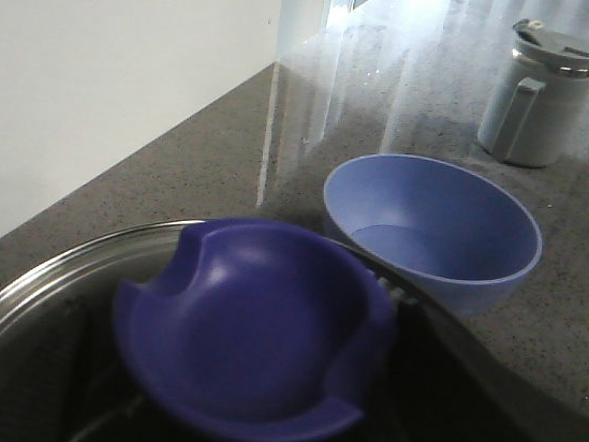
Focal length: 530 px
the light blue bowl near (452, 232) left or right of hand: right
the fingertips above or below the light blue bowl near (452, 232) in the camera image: below
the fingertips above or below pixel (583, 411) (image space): above
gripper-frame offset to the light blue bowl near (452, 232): right: 17.2 cm, down: 11.7 cm, forward: 29.3 cm
